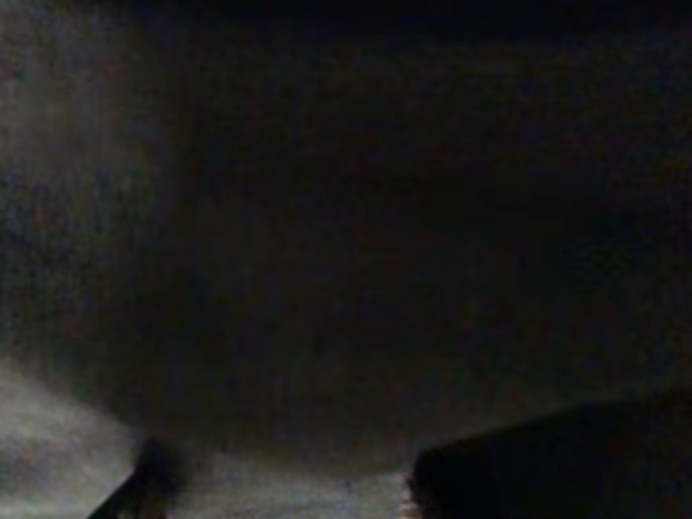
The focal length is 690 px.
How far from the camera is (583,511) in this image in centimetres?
8.9

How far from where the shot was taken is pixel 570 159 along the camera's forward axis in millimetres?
73

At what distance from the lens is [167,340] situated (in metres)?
0.084

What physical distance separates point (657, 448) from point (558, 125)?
1.62 inches

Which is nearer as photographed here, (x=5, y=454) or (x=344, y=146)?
(x=344, y=146)

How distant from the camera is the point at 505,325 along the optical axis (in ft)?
0.262

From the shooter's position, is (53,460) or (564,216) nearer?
(564,216)

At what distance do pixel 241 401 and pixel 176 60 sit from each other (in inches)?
1.65

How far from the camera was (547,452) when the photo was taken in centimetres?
8.6

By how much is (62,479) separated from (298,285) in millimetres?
51

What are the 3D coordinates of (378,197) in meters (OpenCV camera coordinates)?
(0.003, -0.007, 0.077)

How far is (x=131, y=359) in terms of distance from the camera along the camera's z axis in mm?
85

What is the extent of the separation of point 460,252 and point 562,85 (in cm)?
2.0

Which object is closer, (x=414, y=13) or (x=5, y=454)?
(x=414, y=13)

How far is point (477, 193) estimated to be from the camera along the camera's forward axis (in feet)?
0.249

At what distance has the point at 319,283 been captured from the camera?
0.080 metres

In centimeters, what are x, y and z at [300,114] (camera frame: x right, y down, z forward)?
(-0.5, -1.6, 7.4)

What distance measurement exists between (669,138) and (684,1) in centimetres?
1.3

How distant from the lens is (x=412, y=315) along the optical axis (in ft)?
0.264

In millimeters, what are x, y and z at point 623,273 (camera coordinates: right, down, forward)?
(30, 2, 76)
